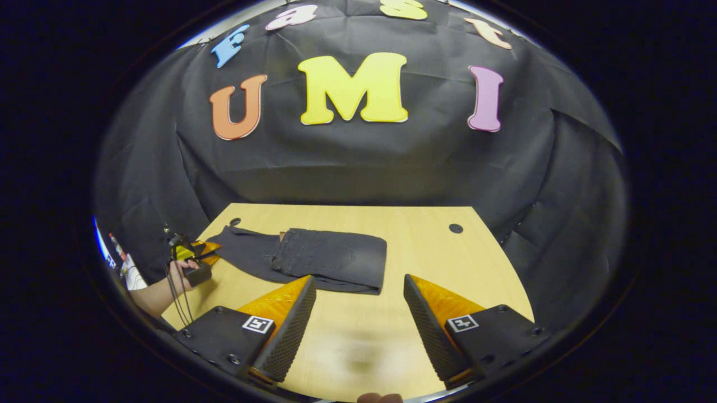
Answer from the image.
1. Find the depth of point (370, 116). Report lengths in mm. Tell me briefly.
Point (370, 116) sits 511 millimetres from the camera.
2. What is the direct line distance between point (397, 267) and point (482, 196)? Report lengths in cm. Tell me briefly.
Taking depth into account, point (397, 267) and point (482, 196) are 56.3 centimetres apart.
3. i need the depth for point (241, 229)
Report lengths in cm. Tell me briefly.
Point (241, 229) appears at a camera distance of 55.7 centimetres.
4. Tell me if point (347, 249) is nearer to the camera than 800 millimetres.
yep
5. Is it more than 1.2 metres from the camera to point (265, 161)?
nope
